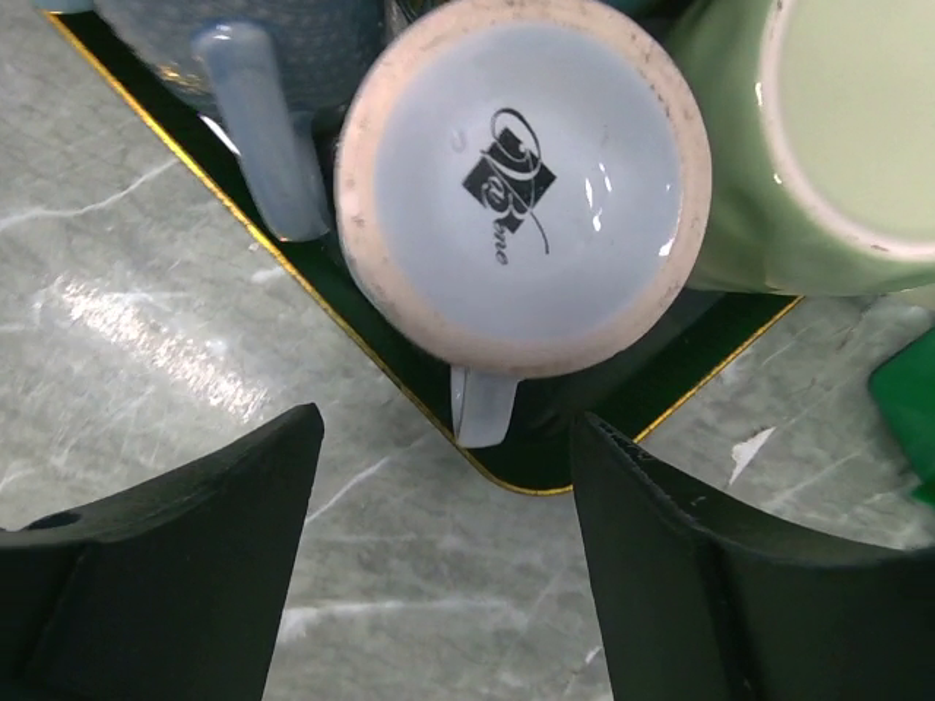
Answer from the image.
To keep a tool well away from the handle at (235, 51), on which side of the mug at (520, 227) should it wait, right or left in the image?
Right
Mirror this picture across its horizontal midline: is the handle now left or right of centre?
Left
